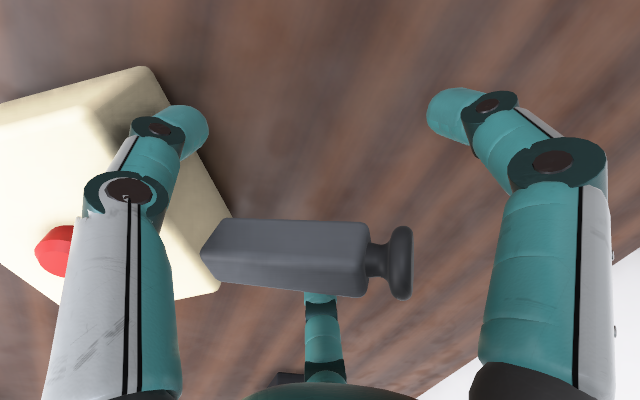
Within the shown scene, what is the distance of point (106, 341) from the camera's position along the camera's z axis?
0.049 meters

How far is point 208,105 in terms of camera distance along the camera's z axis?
0.479 ft

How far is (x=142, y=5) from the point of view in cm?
12.0

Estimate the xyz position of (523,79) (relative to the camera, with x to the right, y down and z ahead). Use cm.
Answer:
(10.3, -6.1, 15.0)

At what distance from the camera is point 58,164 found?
10.0 cm

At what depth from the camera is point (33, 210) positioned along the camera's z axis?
0.111m

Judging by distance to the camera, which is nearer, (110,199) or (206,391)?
(110,199)

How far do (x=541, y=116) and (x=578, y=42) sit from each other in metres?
0.037

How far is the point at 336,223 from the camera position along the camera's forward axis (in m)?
0.087

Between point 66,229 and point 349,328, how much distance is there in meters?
0.243

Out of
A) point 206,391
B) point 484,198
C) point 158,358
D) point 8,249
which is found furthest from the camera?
point 206,391

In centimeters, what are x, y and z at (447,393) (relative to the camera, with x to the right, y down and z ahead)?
(23.7, 36.0, 55.1)

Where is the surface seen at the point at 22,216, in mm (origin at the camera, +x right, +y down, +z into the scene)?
(-112, 6, 112)

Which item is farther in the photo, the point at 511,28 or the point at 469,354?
the point at 469,354

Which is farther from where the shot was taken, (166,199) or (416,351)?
(416,351)

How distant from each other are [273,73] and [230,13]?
2.9cm

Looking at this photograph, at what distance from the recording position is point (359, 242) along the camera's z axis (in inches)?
3.14

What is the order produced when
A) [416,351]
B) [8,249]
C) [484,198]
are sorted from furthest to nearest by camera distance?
[416,351] > [484,198] > [8,249]

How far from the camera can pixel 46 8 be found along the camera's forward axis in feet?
0.387

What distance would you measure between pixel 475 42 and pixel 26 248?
21.5 cm

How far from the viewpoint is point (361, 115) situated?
0.155 m

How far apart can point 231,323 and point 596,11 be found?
31.3 centimetres

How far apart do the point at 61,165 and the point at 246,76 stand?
8.0 cm
